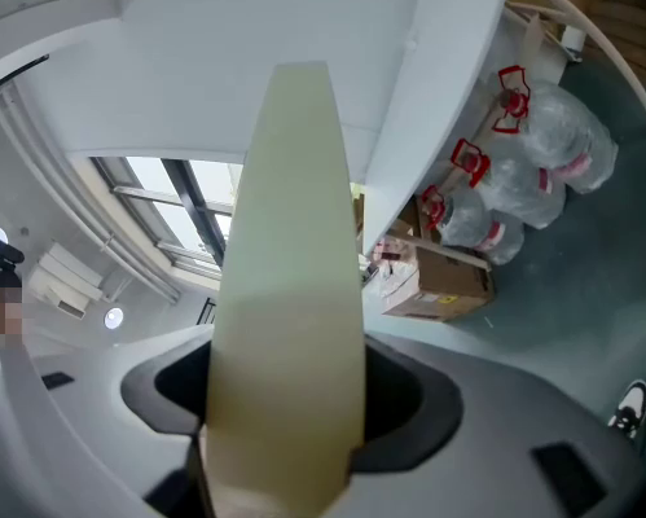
Can you tell me whether the spot at pixel (399, 227) or the spot at pixel (155, 198) is closer to the camera? Answer in a sentence.
The spot at pixel (399, 227) is in front.
Using depth, how far is the spot at pixel (205, 171) from the spot at pixel (400, 299), in centimeters? A rough figure will do. Tell me briefly.
Around 217 cm, point to point.
Which sits closer to the camera, the spot at pixel (400, 299) or the spot at pixel (205, 171), in this frame? Answer in a sentence.
The spot at pixel (400, 299) is closer to the camera.
Checking: how far is the spot at pixel (180, 180) from my camera right now, in centimeters? A rough figure will do. Answer in a sentence.
I'd estimate 169 cm.
